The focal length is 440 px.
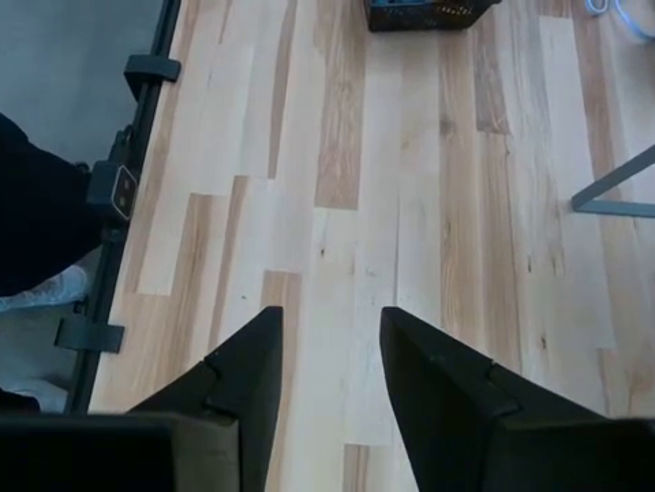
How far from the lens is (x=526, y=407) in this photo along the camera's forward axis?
0.061 meters

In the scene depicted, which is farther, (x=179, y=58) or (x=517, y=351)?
(x=179, y=58)

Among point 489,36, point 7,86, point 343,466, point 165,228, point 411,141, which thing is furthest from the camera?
point 7,86

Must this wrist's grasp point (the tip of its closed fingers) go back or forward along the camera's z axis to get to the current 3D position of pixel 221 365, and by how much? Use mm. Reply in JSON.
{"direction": "back", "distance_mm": 39}

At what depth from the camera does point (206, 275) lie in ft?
1.404

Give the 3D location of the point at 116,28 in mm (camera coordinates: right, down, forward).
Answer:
(-745, -770, 1499)

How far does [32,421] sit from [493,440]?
0.053 m

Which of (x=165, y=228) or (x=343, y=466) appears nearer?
(x=343, y=466)

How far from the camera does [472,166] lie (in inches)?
19.86

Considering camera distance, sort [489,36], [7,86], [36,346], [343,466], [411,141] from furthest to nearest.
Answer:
[7,86]
[36,346]
[489,36]
[411,141]
[343,466]

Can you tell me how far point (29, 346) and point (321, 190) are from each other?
1030mm

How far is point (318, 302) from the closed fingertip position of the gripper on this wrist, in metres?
0.326

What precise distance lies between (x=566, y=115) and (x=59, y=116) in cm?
143.7

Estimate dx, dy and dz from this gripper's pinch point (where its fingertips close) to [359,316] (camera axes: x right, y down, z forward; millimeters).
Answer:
(29, 49, 325)

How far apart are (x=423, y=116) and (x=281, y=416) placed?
35.9cm

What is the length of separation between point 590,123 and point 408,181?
23.7 centimetres

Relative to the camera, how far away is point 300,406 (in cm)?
40.1

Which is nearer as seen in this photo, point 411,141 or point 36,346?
point 411,141

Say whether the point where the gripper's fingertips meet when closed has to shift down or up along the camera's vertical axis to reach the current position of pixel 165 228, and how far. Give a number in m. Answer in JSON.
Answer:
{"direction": "up", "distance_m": 0.036}

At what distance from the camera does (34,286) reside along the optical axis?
0.936 meters

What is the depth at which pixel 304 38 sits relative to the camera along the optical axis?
535 millimetres

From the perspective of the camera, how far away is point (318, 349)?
41.9 centimetres

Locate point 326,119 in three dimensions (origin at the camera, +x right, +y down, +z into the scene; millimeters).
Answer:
(-2, -143, 502)

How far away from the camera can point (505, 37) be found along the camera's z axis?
0.570 meters

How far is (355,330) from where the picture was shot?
1.408 feet

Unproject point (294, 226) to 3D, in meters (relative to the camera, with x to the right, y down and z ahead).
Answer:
(-0.035, -0.020, 0.456)

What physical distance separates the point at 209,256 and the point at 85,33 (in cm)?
148.3
